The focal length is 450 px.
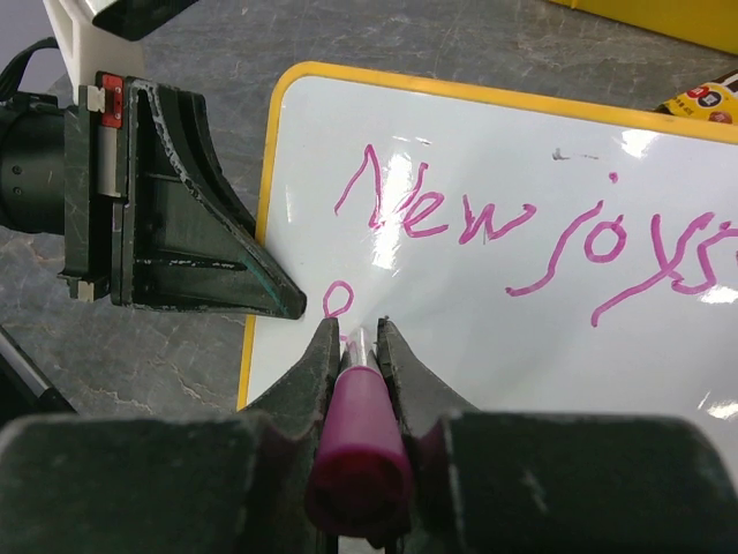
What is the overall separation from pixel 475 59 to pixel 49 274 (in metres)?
0.405

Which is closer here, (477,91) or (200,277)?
(477,91)

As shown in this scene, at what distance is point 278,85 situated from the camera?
0.670ft

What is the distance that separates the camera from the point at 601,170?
0.160m

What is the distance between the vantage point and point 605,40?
351 millimetres

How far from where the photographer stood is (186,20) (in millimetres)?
482

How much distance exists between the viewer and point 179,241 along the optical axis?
213 millimetres

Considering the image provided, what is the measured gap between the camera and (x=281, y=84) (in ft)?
0.666

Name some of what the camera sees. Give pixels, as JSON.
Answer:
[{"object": "pink-capped marker", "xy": [360, 439]}]

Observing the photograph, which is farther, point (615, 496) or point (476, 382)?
point (476, 382)

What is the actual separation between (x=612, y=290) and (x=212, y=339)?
0.260 meters

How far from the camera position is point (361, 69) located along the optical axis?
0.619 ft

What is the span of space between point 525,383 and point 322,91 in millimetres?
152

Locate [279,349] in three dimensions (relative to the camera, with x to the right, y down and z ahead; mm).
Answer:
(-46, 37, 236)

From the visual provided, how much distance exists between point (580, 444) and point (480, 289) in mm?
149

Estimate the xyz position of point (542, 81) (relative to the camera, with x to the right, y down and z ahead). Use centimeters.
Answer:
(13.7, -15.4, 35.0)

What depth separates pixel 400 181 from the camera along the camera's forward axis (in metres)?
0.192

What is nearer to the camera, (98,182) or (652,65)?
(98,182)
